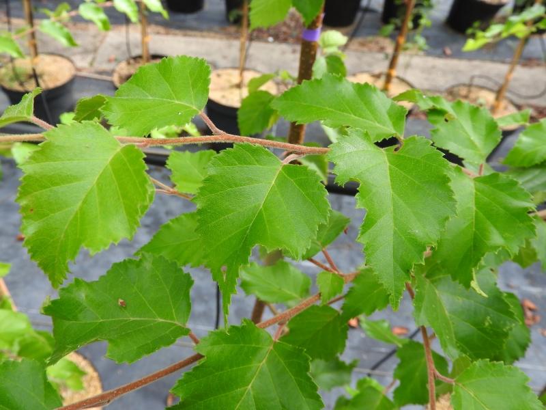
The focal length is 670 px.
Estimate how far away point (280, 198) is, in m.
0.294
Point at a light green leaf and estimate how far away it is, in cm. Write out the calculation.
Location: (396, 202)
Opposite edges: (367, 135), (397, 306)
Size in pixels = √((397 − 367)² + (306 − 135)²) = 174 px
Physical size ≈ 7.5 cm
Depth = focal length × physical size / size in pixels = 670 × 7.5 / 174 = 28.9 cm
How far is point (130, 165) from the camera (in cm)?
29.2
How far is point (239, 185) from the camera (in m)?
0.293
